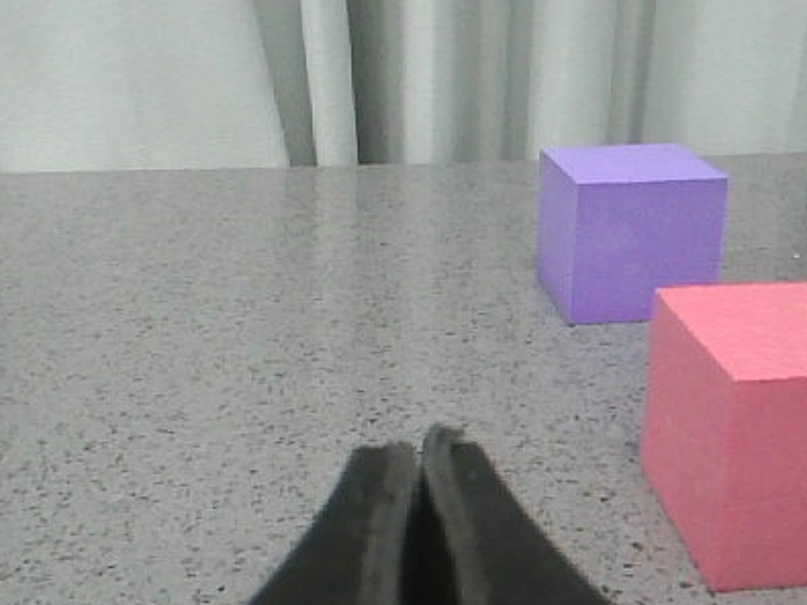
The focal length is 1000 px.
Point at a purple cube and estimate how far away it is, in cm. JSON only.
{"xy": [632, 215], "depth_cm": 39.2}
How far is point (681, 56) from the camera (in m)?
0.677
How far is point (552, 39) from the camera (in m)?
0.650
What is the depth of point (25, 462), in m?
0.311
